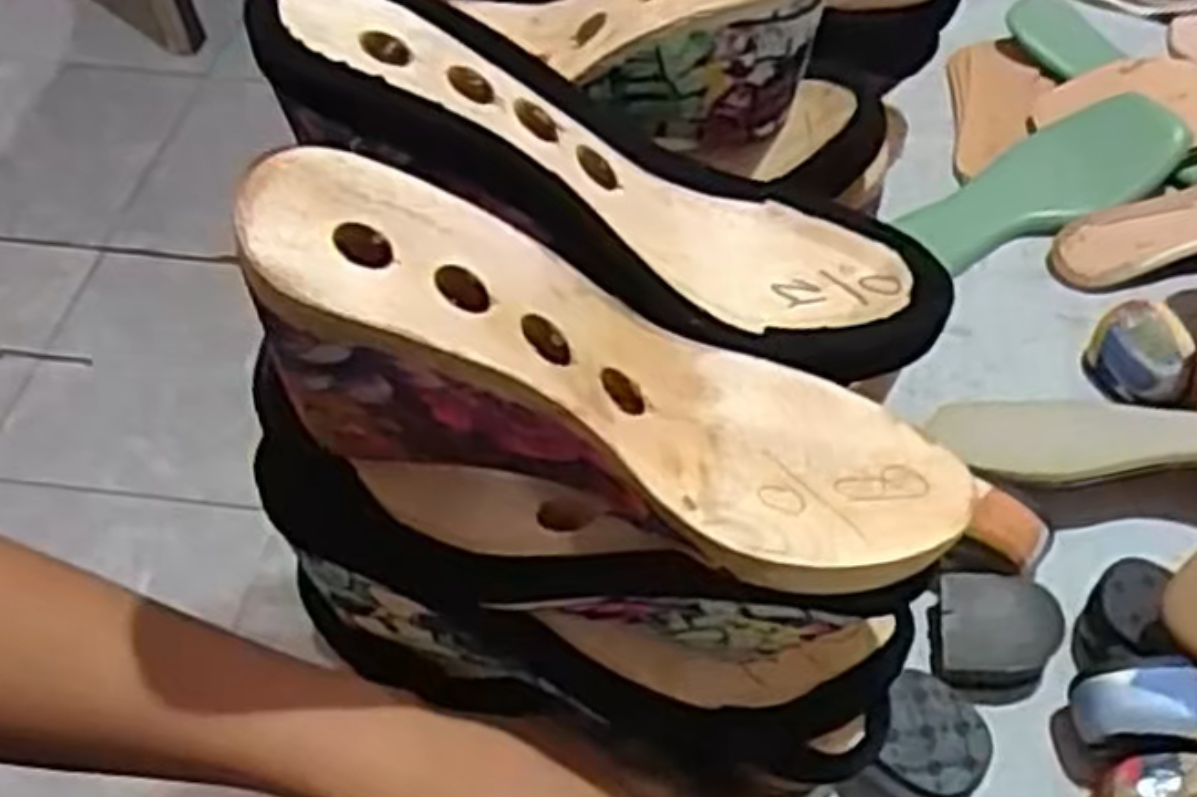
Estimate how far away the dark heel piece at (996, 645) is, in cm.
62.0
